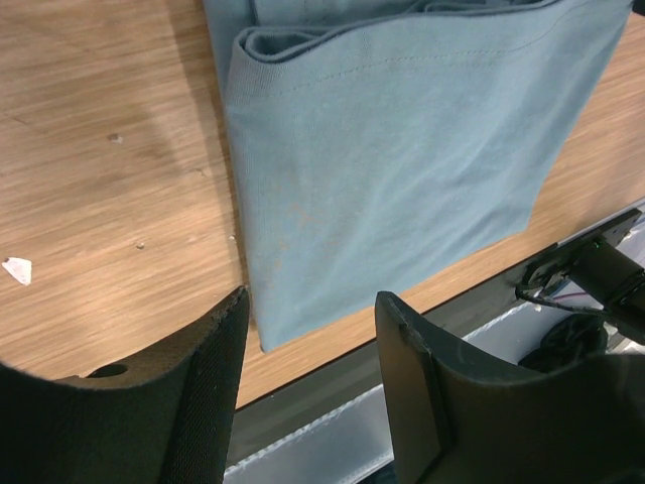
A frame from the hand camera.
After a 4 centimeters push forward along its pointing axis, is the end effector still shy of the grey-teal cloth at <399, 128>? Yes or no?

yes

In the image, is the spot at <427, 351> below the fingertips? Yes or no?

yes

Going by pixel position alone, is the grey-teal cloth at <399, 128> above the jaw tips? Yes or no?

yes

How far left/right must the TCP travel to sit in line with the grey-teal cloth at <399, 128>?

41 millimeters right

